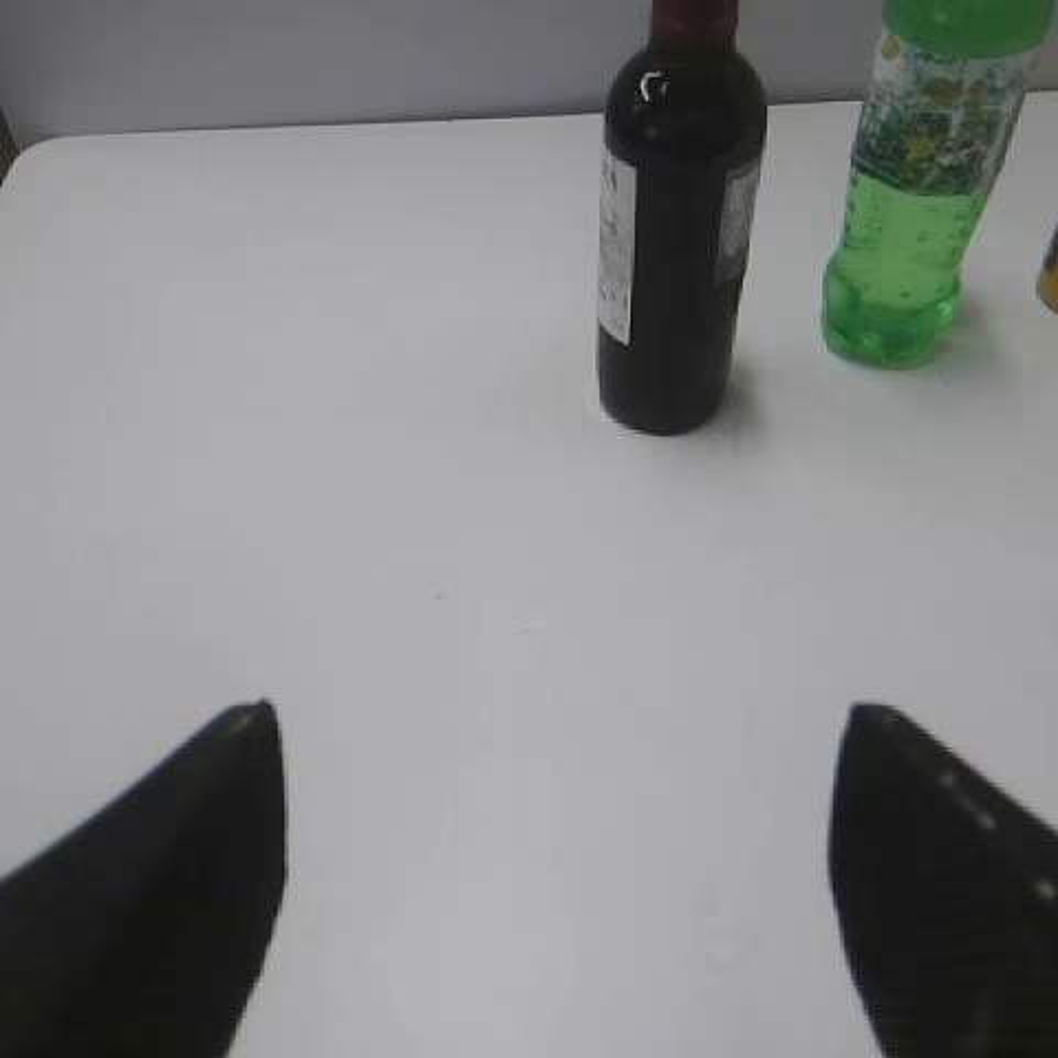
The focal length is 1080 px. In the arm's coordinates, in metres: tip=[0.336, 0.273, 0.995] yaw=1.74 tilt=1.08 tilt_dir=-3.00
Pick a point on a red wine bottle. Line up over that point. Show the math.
Red wine bottle: at (679, 221)
Spot straight below the gripper: below the picture
Gap right in the picture ≈ 0.055 m
Gap up in the picture ≈ 0.278 m
Picture right, in the arm's axes = (cos(yaw), sin(yaw)) = (cos(1.74), sin(1.74)) = (-0.168, 0.986)
Picture up, in the arm's axes = (-sin(yaw), cos(yaw)) = (-0.986, -0.168)
Move = gap right × picture right + gap up × picture up = 0.055 × (-0.168, 0.986) + 0.278 × (-0.986, -0.168) = (-0.283, 0.008) m
Target = tip + move = (0.336, 0.273) + (-0.283, 0.008) = (0.053, 0.281) m
Distance to move = √((-0.283)² + 0.008²) = 0.283 m
Lined up to begin with (within 0.02 m)? 0.283 ≥ 0.02, so no
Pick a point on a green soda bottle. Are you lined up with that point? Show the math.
Green soda bottle: at (915, 188)
Spot straight below the gripper: below the picture
Gap right in the picture ≈ 0.155 m
Gap up in the picture ≈ 0.328 m
Picture right, in the arm's axes = (cos(yaw), sin(yaw)) = (cos(1.74), sin(1.74)) = (-0.168, 0.986)
Picture up, in the arm's axes = (-sin(yaw), cos(yaw)) = (-0.986, -0.168)
Move = gap right × picture right + gap up × picture up = 0.155 × (-0.168, 0.986) + 0.328 × (-0.986, -0.168) = (-0.349, 0.098) m
Target = tip + move = (0.336, 0.273) + (-0.349, 0.098) = (-0.013, 0.371) m
Distance to move = √((-0.349)² + 0.098²) = 0.362 m
Lined up (within 0.02 m)? 0.362 ≥ 0.02, so no
